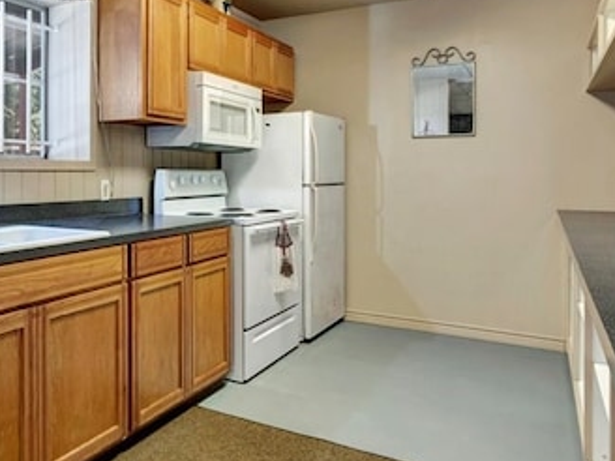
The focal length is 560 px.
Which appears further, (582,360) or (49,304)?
(582,360)

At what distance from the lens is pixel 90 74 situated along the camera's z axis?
2.70 m

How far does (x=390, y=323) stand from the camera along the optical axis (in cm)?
430

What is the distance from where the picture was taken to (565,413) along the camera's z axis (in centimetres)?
298

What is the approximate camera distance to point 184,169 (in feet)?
11.9

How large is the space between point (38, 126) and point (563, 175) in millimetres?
3192

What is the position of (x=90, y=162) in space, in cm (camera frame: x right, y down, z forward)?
(-114, -36, 276)

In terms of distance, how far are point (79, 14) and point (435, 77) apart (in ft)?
8.07

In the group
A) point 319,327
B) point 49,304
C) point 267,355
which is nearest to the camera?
point 49,304

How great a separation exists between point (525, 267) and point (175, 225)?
8.02 feet

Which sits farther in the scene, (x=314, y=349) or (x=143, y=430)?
(x=314, y=349)

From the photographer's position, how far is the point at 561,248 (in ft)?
12.8

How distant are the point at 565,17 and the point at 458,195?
4.20 feet

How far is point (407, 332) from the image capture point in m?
4.17

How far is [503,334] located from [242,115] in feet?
7.31

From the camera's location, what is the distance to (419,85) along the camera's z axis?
406cm

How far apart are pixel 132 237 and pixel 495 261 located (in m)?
2.65

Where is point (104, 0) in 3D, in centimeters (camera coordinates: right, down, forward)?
(-107, -121, 269)

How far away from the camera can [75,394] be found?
6.44 feet

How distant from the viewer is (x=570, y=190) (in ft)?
12.7

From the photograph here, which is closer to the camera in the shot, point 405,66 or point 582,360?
point 582,360

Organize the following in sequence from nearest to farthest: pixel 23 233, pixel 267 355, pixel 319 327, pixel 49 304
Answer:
pixel 49 304 → pixel 23 233 → pixel 267 355 → pixel 319 327

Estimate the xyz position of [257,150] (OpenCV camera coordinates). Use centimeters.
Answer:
(-36, -55, 379)
